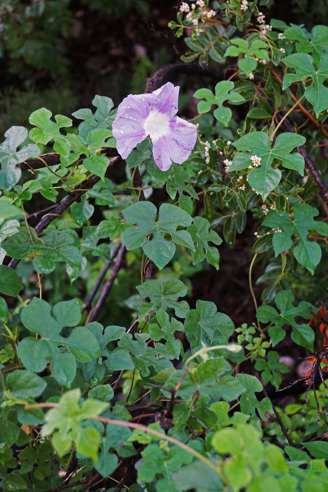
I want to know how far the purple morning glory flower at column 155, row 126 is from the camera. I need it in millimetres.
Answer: Approx. 549 mm.
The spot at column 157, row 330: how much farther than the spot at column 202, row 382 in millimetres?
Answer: Approx. 71 mm.
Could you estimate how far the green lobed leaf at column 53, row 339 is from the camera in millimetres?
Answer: Approx. 469 mm.
